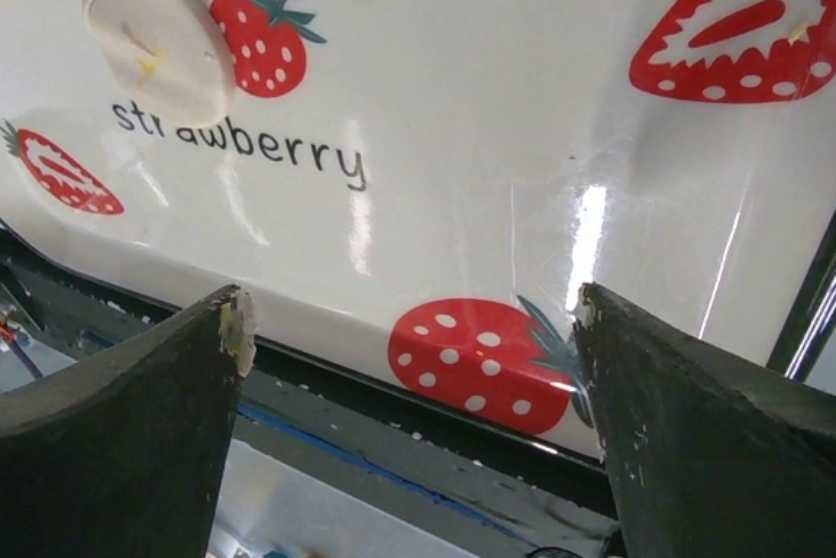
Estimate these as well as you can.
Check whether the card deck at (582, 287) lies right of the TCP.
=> not in view
Relative to the gripper, how far over to the left or right is the round cream dumpling wrapper at (157, 38)?
=> 76 millimeters left
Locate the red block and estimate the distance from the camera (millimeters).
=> not visible
